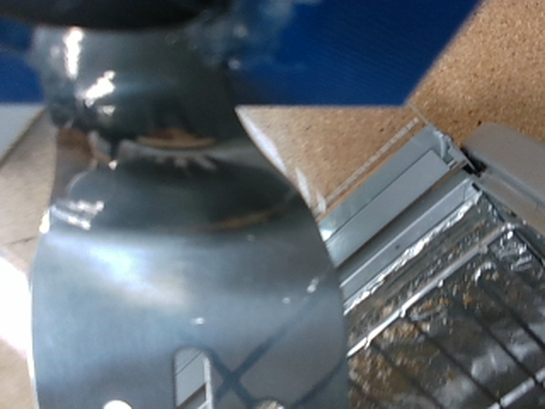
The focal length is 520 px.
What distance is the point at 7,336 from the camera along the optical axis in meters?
0.359

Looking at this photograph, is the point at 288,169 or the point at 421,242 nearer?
the point at 421,242

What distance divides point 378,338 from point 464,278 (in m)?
0.052

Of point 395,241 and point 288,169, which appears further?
point 288,169

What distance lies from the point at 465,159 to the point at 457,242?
0.126ft

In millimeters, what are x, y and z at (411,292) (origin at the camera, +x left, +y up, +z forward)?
(-63, -44, 253)

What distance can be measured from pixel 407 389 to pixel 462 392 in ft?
0.096

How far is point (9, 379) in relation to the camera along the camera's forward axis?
1.218ft

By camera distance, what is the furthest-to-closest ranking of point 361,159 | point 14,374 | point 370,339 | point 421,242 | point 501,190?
point 14,374
point 361,159
point 370,339
point 421,242
point 501,190

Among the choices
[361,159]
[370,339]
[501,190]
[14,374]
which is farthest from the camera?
[14,374]

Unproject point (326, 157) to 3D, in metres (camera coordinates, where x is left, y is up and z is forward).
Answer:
(-0.028, 0.027, 0.316)

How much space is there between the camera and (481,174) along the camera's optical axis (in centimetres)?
22.7

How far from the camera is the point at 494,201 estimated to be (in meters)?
0.231

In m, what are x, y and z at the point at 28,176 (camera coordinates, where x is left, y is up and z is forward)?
(0.154, 0.016, 0.320)

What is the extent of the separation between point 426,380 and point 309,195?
0.124 meters

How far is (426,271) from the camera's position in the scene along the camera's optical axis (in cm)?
24.7

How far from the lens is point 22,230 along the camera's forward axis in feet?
1.089

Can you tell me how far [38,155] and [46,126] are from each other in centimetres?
1.9

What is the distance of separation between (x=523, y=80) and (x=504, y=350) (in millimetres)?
152

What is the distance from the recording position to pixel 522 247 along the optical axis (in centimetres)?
25.2

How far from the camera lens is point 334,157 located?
316mm

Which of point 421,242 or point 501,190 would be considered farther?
point 421,242

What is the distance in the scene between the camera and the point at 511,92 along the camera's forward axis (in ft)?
1.005
